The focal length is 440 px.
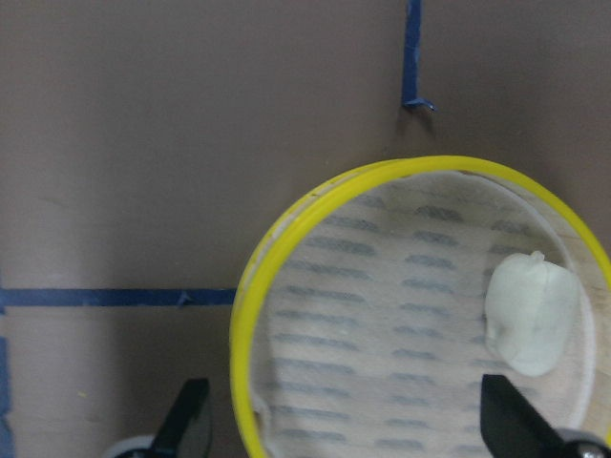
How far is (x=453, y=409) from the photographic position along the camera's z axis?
265 mm

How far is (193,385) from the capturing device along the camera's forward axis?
0.456ft

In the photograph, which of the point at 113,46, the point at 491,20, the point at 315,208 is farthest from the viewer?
the point at 491,20

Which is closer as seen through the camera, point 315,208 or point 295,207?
point 315,208

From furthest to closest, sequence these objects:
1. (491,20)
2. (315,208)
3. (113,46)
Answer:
(491,20) → (113,46) → (315,208)

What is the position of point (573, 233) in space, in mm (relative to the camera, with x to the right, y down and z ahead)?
(147, 1, 245)

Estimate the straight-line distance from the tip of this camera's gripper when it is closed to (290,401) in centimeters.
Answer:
9.7

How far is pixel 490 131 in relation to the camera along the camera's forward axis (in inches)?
11.29

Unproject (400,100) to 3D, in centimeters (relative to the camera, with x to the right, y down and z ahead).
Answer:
(5.8, -8.1, 27.6)

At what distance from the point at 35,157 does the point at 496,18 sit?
11.44 inches

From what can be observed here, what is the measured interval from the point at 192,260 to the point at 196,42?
5.00 inches

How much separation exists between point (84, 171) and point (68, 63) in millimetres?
60

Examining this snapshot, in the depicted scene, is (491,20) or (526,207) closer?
(526,207)

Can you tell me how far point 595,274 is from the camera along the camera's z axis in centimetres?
25.2

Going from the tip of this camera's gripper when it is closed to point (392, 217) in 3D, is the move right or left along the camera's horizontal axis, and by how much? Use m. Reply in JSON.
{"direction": "right", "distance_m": 0.035}

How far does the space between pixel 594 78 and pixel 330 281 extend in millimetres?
228

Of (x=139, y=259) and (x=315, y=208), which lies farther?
(x=139, y=259)

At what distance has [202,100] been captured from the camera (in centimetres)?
25.8

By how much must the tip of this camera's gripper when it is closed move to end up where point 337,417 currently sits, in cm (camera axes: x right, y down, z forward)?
(0.4, 4.9, 9.2)

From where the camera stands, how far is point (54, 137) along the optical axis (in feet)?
0.811

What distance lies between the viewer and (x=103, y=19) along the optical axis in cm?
24.6

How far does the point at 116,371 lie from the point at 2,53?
189mm

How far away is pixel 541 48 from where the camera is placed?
0.288m

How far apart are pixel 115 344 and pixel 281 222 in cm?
12.2

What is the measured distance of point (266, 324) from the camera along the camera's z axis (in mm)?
240

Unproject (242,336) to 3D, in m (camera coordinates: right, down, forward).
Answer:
(-0.031, 0.050, 0.208)

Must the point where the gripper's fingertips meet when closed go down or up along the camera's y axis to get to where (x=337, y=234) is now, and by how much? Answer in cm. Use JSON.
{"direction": "up", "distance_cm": 5.6}
